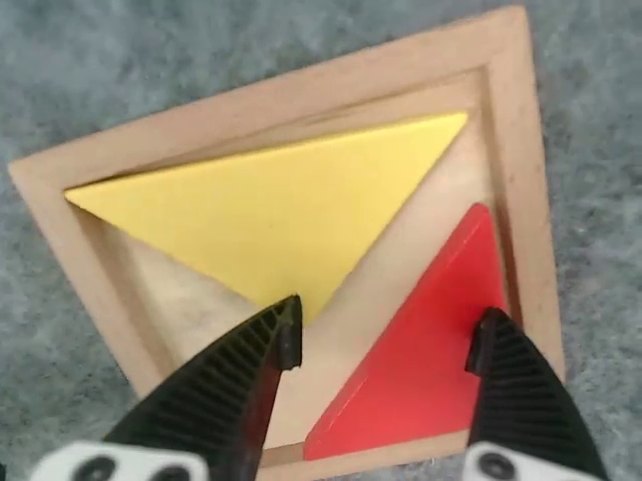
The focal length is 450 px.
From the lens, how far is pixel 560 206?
119 mm

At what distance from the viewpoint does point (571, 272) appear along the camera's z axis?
0.126 metres

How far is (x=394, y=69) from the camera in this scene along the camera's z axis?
4.04 inches

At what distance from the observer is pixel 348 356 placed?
0.453ft

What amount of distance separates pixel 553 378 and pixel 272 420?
9.0cm

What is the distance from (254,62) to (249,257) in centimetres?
4.9

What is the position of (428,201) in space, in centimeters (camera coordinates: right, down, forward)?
(2.6, -1.0, 11.9)

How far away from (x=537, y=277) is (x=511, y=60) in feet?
0.183

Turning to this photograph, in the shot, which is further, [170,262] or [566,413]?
[170,262]

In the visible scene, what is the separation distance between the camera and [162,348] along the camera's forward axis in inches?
5.38

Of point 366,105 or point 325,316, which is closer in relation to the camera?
point 366,105

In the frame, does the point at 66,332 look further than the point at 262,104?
Yes

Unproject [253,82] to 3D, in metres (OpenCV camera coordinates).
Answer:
(-0.018, -0.038, 0.107)

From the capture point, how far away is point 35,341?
0.136 metres

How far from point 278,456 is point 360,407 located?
0.117ft

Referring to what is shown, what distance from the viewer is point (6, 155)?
0.375ft

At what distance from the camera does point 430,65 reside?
0.102 metres

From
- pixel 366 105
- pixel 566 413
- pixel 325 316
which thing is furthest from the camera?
pixel 325 316

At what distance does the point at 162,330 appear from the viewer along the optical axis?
5.31 inches

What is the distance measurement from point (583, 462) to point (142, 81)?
0.119 metres

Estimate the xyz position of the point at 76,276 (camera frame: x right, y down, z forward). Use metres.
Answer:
(-0.069, 0.010, 0.123)

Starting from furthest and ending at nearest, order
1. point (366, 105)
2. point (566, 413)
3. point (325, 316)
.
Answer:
point (325, 316), point (366, 105), point (566, 413)

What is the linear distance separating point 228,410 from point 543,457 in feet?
0.186
